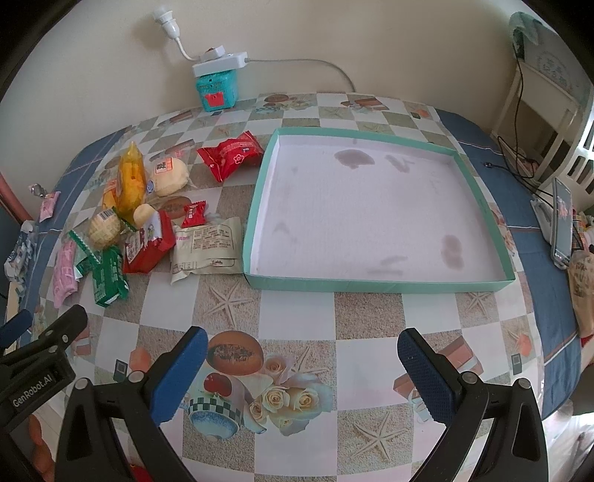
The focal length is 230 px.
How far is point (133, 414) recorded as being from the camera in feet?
0.139

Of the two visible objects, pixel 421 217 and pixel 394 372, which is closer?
pixel 394 372

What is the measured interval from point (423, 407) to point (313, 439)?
0.325 ft

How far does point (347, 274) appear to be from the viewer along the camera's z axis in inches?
8.45

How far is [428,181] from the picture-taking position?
10.94 inches

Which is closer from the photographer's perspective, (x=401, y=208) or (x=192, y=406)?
(x=192, y=406)

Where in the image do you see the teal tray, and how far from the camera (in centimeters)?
(379, 286), 18.9 centimeters

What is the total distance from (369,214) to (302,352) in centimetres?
16.5

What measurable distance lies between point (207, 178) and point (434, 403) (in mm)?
335

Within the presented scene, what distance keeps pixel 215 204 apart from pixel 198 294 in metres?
0.117

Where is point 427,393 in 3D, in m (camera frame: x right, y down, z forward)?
(0.050, 0.053, 0.069)

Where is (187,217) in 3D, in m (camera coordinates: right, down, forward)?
(-0.129, -0.050, 0.234)

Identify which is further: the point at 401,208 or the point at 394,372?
the point at 401,208

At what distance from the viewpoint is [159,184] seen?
0.781 feet

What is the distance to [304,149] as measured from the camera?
303mm

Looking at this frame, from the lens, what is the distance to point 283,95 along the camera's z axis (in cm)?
41.6

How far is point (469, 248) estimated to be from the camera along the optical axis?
0.736 ft

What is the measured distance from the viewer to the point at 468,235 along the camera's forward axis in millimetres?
233
